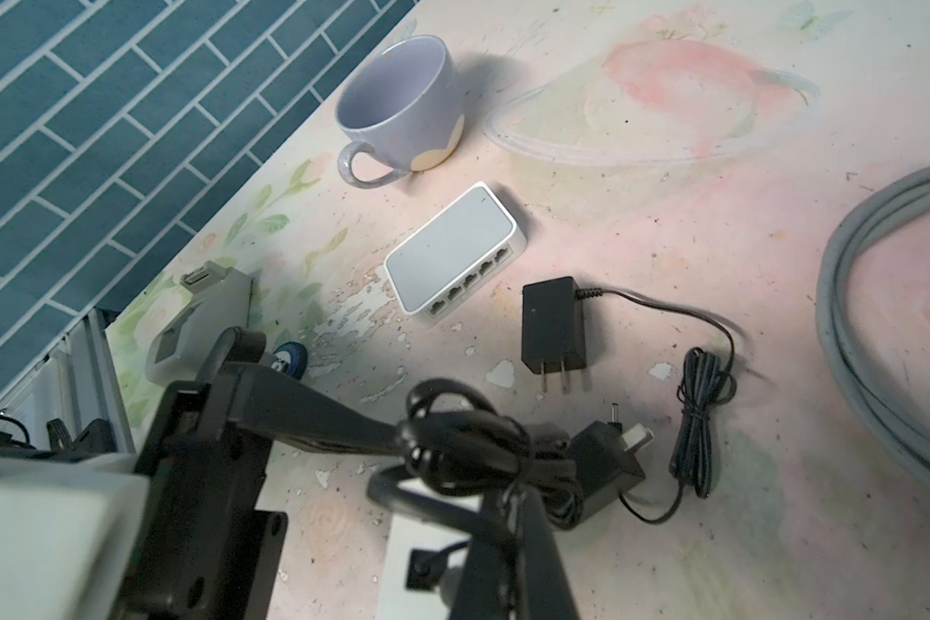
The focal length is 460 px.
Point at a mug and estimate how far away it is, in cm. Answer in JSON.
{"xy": [423, 127], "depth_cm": 40.5}
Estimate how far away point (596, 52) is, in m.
0.450
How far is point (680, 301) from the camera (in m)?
0.284
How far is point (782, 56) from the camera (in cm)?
35.4
